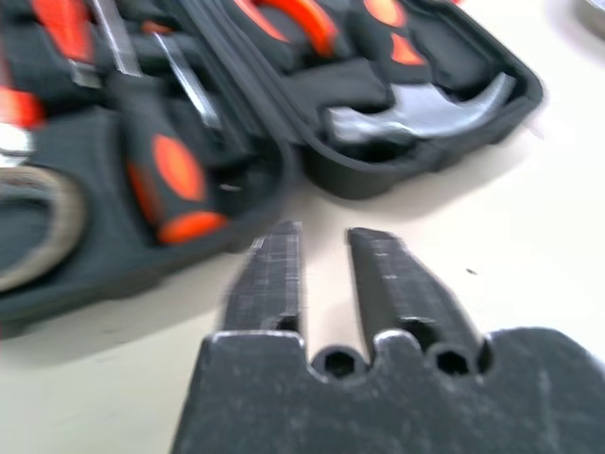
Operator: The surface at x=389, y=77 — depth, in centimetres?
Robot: 19.3
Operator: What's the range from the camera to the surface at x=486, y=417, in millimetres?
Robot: 43
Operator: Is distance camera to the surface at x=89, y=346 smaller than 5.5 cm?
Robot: no
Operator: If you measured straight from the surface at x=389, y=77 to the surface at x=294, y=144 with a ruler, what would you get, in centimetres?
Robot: 7.6
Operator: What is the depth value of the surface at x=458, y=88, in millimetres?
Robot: 203
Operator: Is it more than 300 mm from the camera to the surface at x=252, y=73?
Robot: no
